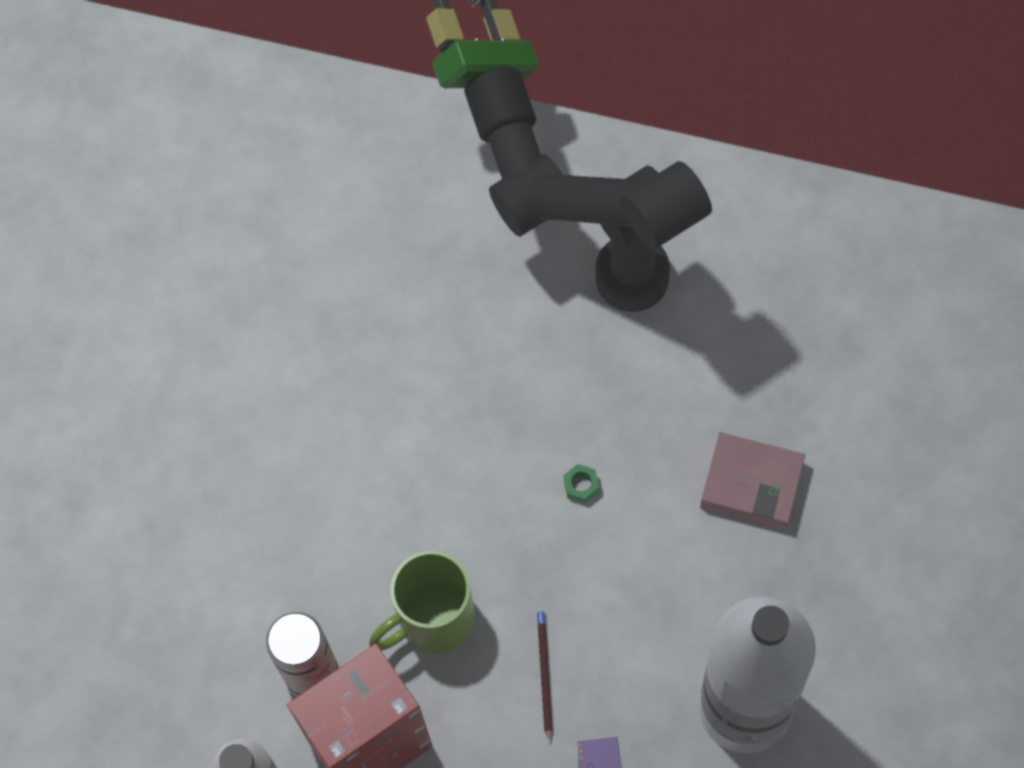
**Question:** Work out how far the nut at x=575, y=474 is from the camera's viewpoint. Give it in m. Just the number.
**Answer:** 2.13

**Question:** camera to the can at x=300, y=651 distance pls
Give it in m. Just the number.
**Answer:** 1.95

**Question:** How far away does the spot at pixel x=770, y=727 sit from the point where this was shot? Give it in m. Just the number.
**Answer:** 1.94

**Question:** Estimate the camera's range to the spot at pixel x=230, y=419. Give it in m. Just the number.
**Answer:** 2.17

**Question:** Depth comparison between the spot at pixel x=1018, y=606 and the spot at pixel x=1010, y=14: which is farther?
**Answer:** spot at pixel x=1010, y=14

